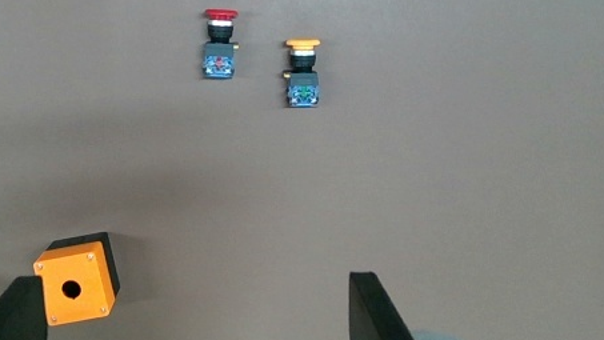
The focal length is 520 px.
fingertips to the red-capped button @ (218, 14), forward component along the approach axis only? 16.8 inches
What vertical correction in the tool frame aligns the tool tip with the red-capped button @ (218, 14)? 4.0 inches up
